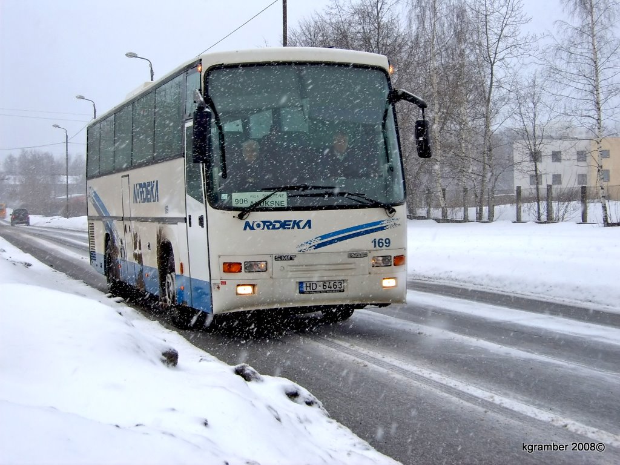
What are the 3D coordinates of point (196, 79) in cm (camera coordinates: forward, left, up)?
(793, 140, 189)

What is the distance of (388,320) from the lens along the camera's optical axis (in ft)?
29.9

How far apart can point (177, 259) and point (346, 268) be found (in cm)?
250

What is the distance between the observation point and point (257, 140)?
7.61 metres

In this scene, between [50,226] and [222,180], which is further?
[50,226]

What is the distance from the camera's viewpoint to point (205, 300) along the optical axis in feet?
25.5

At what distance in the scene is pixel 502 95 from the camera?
34.4 m

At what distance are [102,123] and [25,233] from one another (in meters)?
34.2

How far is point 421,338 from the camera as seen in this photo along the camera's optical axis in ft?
25.1

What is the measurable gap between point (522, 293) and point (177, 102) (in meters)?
6.90

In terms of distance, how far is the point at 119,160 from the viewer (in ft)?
39.3

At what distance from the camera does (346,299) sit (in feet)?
25.4

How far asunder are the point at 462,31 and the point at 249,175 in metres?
32.6

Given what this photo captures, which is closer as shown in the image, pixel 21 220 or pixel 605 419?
pixel 605 419

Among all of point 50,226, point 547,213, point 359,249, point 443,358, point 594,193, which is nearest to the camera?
point 443,358

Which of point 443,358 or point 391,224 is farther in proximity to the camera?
point 391,224

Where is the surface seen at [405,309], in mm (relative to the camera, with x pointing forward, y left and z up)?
(10031, -1496, -1194)

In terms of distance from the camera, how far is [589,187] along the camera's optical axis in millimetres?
32188

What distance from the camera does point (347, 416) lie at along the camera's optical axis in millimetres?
4816

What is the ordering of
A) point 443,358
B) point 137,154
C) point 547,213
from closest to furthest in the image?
point 443,358 < point 137,154 < point 547,213

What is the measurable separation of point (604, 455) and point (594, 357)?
277cm

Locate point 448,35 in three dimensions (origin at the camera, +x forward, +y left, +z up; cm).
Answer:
(3756, -811, 1150)

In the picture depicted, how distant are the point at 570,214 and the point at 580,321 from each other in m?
21.9
